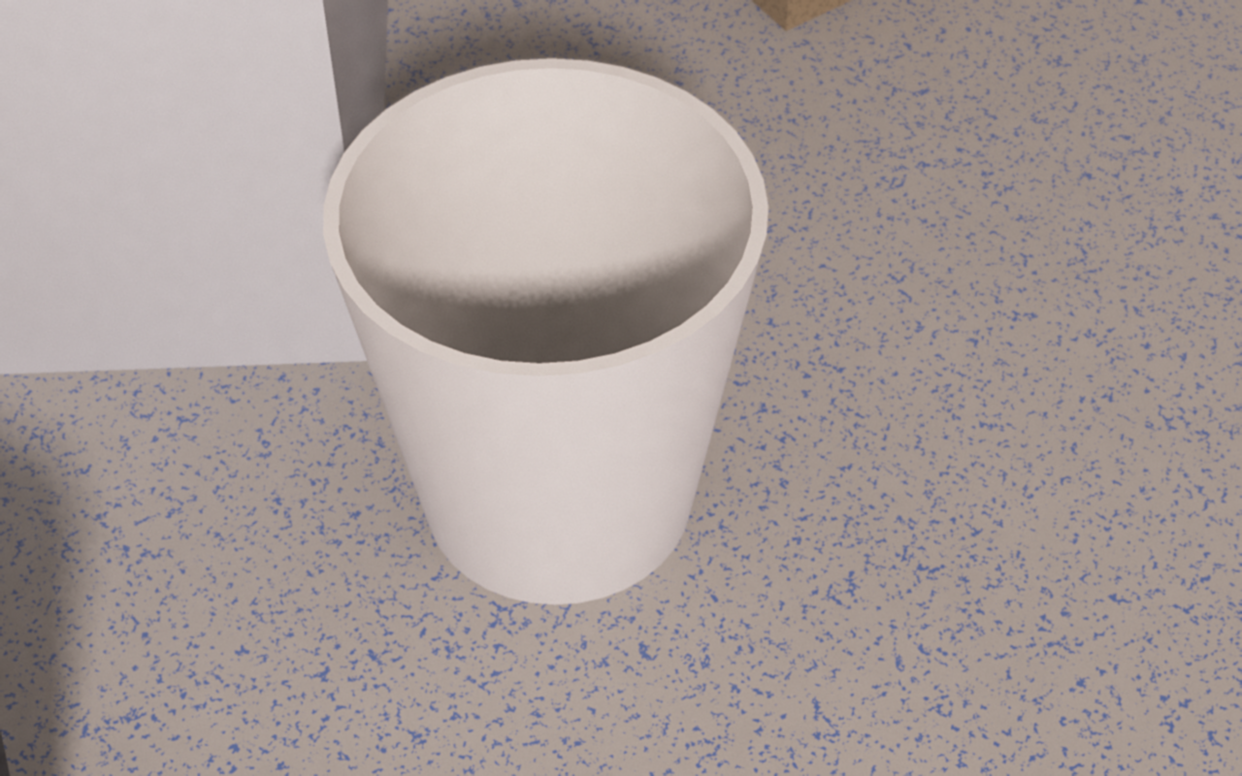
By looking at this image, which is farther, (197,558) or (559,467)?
(197,558)

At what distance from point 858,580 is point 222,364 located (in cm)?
16.0

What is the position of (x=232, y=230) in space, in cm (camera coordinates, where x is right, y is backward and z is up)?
(-8.7, -47.9, 3.5)

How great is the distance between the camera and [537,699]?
1.487 ft

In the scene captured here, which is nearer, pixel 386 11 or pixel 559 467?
pixel 559 467

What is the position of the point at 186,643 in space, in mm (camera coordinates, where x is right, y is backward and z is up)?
(-94, -463, -55)

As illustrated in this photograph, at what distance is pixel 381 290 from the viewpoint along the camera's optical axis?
1.462 ft

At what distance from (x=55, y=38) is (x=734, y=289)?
5.85 inches

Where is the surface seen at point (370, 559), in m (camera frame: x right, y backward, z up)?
(-0.056, -0.477, -0.038)

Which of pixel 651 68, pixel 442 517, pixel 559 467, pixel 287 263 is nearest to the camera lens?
pixel 559 467

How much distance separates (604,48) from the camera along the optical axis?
0.587 meters

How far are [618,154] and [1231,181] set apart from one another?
0.185m

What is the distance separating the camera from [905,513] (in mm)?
484

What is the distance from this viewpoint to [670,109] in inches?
17.32

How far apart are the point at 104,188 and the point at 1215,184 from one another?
0.913ft

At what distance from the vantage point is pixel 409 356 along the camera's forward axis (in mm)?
399

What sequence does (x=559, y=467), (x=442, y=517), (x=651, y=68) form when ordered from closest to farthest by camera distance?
(x=559, y=467), (x=442, y=517), (x=651, y=68)

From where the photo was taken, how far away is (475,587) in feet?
1.548

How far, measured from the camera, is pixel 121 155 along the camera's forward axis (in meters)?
0.460

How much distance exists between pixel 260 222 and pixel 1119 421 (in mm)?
203

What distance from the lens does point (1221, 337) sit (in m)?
0.518

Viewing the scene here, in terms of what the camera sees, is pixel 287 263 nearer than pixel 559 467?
No

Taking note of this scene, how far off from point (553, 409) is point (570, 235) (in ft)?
0.266
